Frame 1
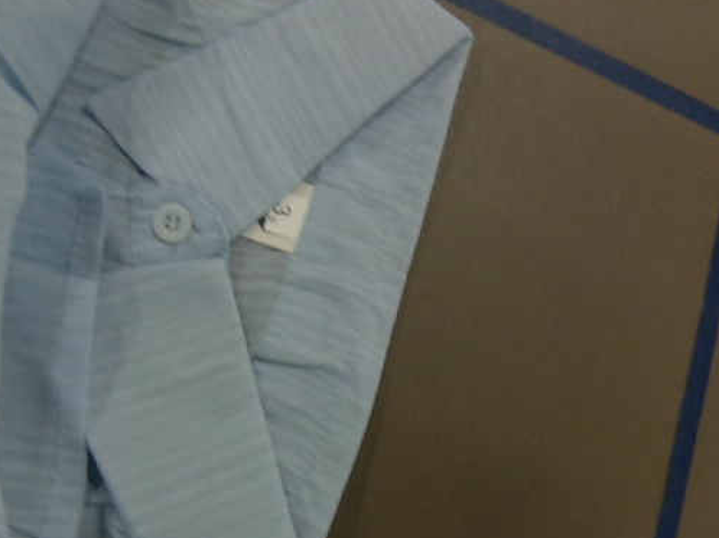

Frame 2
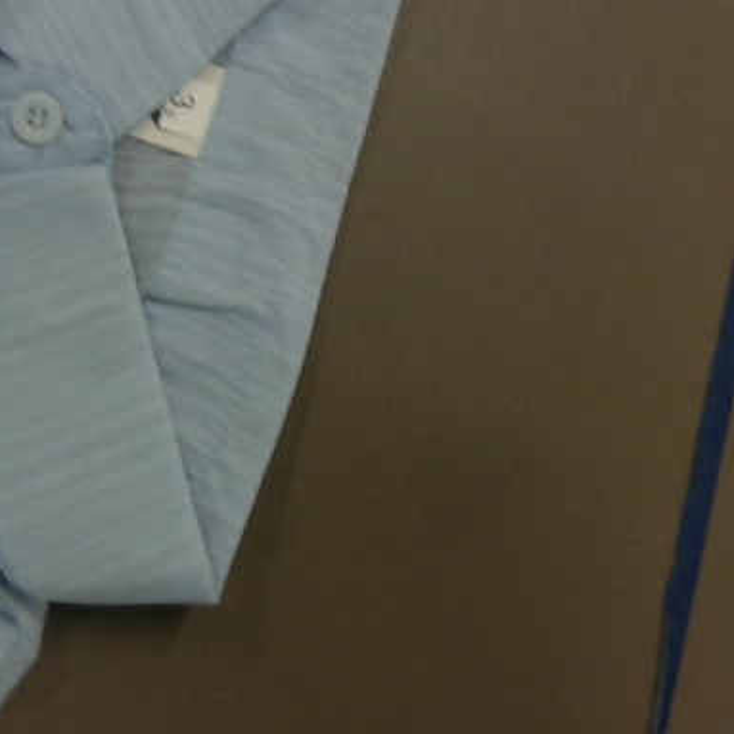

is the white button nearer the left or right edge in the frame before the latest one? Left
